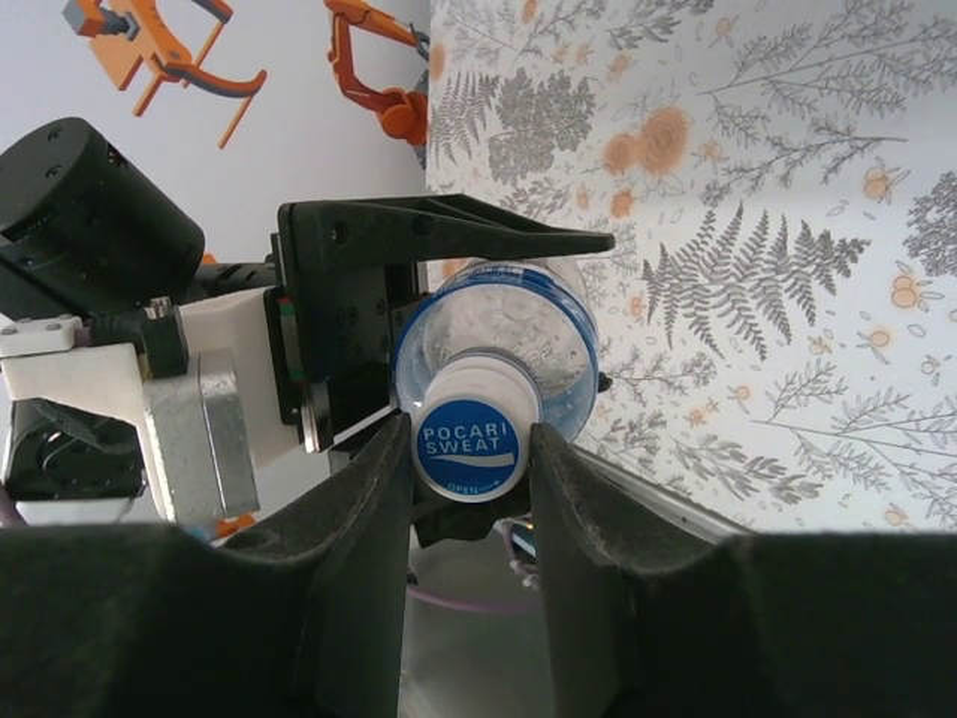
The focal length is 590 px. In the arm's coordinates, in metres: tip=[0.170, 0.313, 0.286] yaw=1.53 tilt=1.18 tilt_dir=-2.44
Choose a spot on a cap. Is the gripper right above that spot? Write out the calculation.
Cap: pixel (467, 446)
Spot straight below the gripper: (474, 432)
Error right in the picture: about 0.009 m
Error up in the picture: about -0.001 m
Picture right, in the arm's axes = (cos(yaw), sin(yaw)) = (cos(1.53), sin(1.53)) = (0.041, 0.999)
Picture up, in the arm's axes = (-sin(yaw), cos(yaw)) = (-0.999, 0.041)
Move = error right * picture right + error up * picture up = 0.009 * (0.041, 0.999) + (-0.001) * (-0.999, 0.041) = (0.001, 0.009) m
New position = tip + move = (0.170, 0.313) + (0.001, 0.009) = (0.171, 0.322) m
Length of the move = sqrt(0.001^2 + 0.009^2) = 0.009 m
Lined up (within 0.02 m)? 0.009 < 0.02, so yes
